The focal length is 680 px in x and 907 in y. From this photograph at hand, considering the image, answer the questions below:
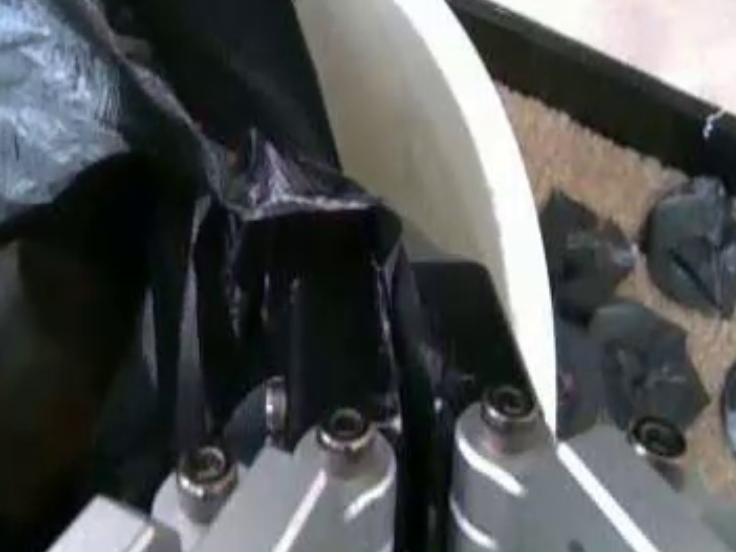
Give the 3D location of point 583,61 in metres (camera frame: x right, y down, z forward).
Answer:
(0.143, -0.107, 0.468)

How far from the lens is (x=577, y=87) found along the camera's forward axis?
48.4 cm

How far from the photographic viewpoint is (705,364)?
0.457 meters

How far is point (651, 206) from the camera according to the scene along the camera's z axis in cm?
48.7

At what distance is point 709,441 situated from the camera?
439 millimetres

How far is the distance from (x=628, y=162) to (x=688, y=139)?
0.132 feet

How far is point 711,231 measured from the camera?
47.4 centimetres

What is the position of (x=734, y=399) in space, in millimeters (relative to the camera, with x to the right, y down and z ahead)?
(224, 57, 445)

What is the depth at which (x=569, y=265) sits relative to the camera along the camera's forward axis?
0.472 meters

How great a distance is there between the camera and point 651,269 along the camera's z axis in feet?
1.552

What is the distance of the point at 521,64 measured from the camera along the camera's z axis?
0.493 metres

